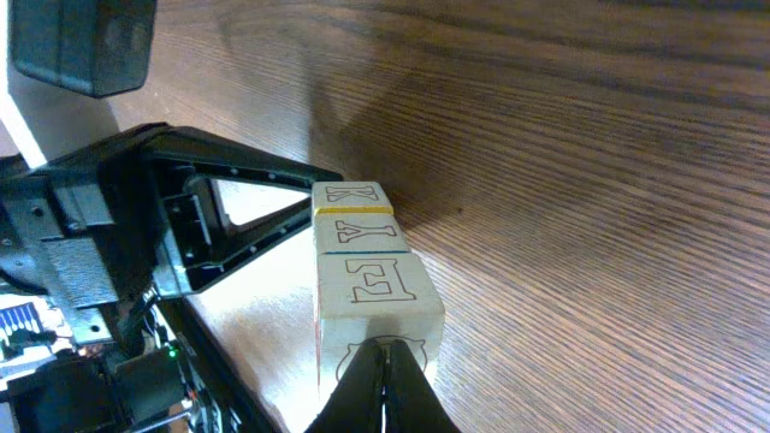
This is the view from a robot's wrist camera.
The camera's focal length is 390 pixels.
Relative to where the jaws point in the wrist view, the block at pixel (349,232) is 0.014 m up.
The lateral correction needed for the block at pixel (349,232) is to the left.
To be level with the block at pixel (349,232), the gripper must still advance 0.040 m.
